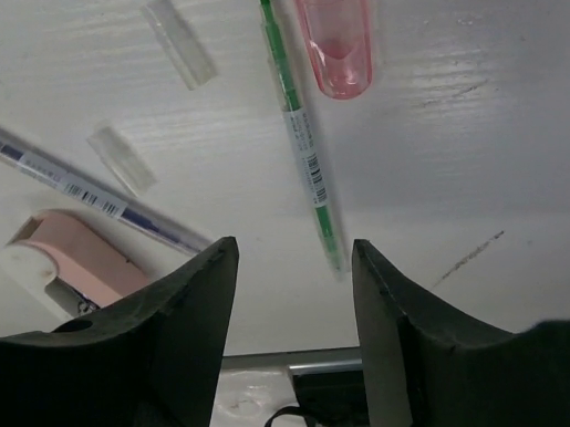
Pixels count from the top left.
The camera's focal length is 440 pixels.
[request] Less than 15 inches between the lens and the thin dark pen @ (68, 184)? True or false?
[reply] True
[request] Distance of the thin green pen @ (300, 136) from camera < 10 inches? True or false?
[reply] True
[request] What is the depth value of the table @ (521, 131) in inches? Digits only.
[reply] 6.9
[request] From the surface at (179, 146), how far is the pink marker @ (333, 10) in inches? Digits only.
[reply] 3.4
[request] depth of the surface at (35, 58)
Use inches. Digits only.
[reply] 6.8
[request] Please give distance of the surface at (18, 295) from the table @ (521, 131). Use inches. Digits only.
[reply] 11.2
[request] Could you estimate how much farther the surface at (33, 82) is from the camera than the pink marker @ (333, 10) in inches? Digits only.
[reply] 1.1
[request] How far would I have to move to get from the thin dark pen @ (68, 184) to the thin green pen @ (300, 136) in a straight line in inches? Digits only.
[reply] 4.3
